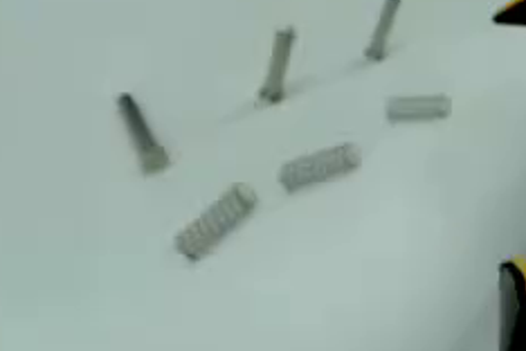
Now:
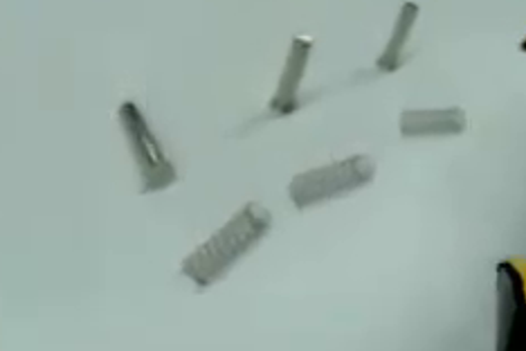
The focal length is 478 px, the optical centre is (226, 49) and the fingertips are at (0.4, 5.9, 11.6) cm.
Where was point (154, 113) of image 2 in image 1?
[149, 104]
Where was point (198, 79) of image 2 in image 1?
[191, 73]
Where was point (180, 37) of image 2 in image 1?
[174, 34]
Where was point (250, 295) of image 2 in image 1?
[242, 277]
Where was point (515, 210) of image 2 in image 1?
[501, 191]
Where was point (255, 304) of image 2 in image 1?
[244, 279]
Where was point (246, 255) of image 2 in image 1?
[235, 232]
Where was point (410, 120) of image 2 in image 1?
[396, 107]
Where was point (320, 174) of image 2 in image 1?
[310, 161]
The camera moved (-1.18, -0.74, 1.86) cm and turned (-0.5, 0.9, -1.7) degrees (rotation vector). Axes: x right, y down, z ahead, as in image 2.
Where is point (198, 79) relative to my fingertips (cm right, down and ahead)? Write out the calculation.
Match in image 1: (191, 73)
Lens distortion: small
With the camera's turn undone = (191, 73) rotated by (0.5, -0.9, 1.7) degrees = (183, 68)
Parallax in x = 183 - 198 = -15 px
Pixels from centre = 183 - 226 = -43 px
Depth = (focal length * move right - pixels from centre * move ahead) / parallax = (478 * (-1.18) - (-43) * 1.86) / (-15) = (-564.04 - (-79.98)) / (-15) = -484.06 / (-15) = 32.3 cm
Right of the camera = (x - centre x) * depth / focal length = (198 - 226) * 32.3 / 478 = -1.9 cm
Down from the camera = (y - centre y) * depth / focal length = (79 - 49) * 32.3 / 478 = 2.0 cm
Offset = (right, down, depth) - fingertips = (-1.9, 2.0, 32.3) - (0.4, 5.9, 11.6) = (-2.3, -3.9, 20.7) cm
Would the fingertips close on that exact spot? no
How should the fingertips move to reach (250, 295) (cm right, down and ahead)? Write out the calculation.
Match in image 1: (242, 277)
Lens distortion: too large to triangulate
Depth ~ 20.9 cm
Right of the camera ~ 1.2 cm
Down from the camera ~ 11.9 cm
Offset = (right, down, depth) - fingertips = (1.2, 11.9, 20.9) - (0.4, 5.9, 11.6) = (0.8, 6.0, 9.3) cm
Would the fingertips close on that exact spot? no
